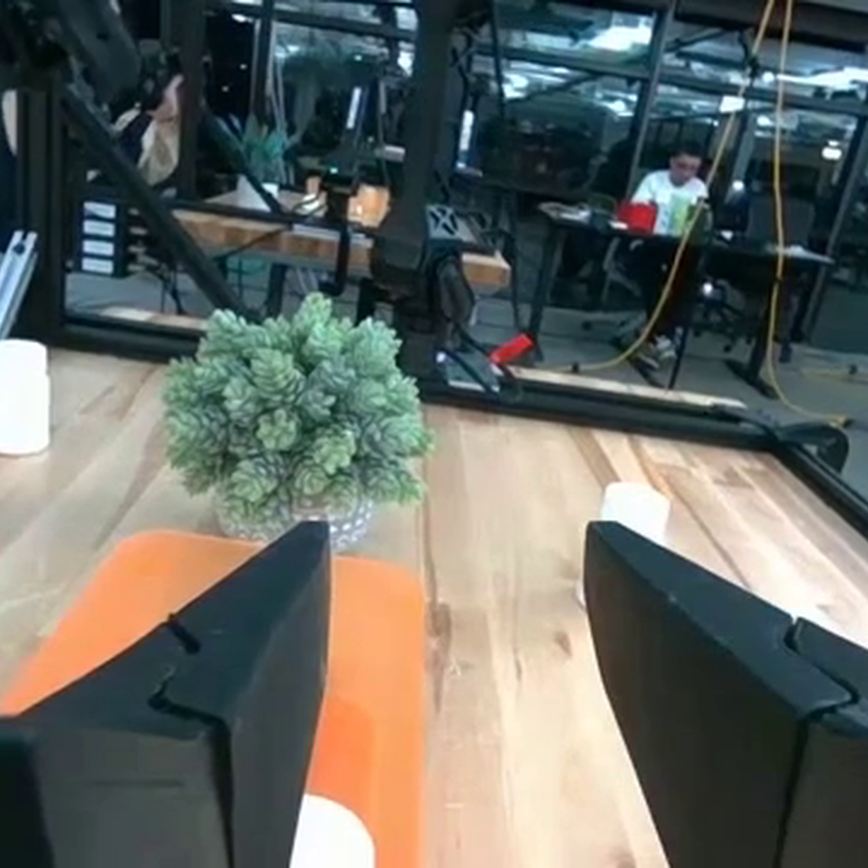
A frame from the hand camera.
end effector line-up move for the basket @ (379, 664) = Left: 0.020 m, down: 0.176 m.
the basket @ (379, 664) ahead of fingertips along the gripper's axis = 0.211 m.
